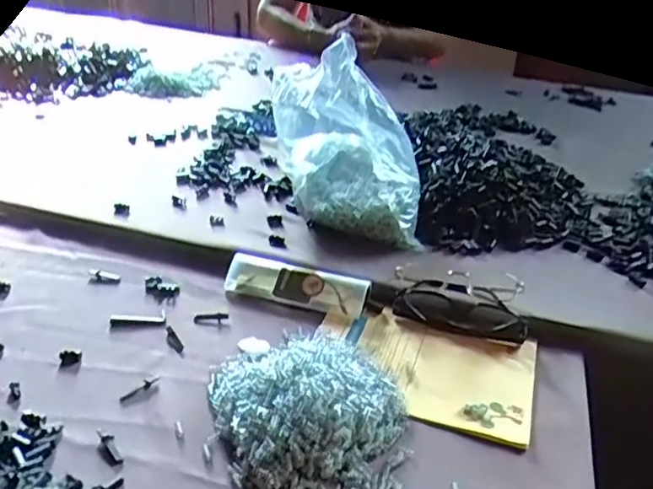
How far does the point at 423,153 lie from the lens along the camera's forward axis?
35.92 inches

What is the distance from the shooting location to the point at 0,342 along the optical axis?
1.946 ft

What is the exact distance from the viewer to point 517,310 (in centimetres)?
64.3

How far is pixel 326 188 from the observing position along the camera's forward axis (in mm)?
742

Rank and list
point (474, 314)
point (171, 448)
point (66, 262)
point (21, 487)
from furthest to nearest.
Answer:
point (66, 262) > point (474, 314) > point (171, 448) > point (21, 487)

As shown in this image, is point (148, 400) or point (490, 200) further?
point (490, 200)

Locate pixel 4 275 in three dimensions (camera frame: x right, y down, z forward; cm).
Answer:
(-36.1, 3.5, 69.2)

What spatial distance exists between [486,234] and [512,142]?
0.378 meters

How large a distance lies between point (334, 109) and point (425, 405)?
424 mm

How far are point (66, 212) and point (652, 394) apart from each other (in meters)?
0.723

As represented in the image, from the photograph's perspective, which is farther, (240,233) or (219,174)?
(219,174)

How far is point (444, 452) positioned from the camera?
19.86 inches

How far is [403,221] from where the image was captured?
28.77 inches

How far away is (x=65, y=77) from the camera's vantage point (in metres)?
1.203

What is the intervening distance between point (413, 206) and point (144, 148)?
18.40 inches

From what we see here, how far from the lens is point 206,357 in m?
0.585

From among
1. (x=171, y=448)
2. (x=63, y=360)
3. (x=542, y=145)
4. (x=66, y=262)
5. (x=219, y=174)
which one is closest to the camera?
(x=171, y=448)

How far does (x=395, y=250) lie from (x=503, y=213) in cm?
15.1

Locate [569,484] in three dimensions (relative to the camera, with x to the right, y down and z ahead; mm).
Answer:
(191, 189, 487)

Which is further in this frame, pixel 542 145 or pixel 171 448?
pixel 542 145

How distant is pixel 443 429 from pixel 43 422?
1.093 ft

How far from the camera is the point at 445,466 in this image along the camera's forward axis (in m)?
0.491

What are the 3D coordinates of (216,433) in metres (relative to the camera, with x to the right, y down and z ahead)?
(-0.090, 0.155, 0.504)
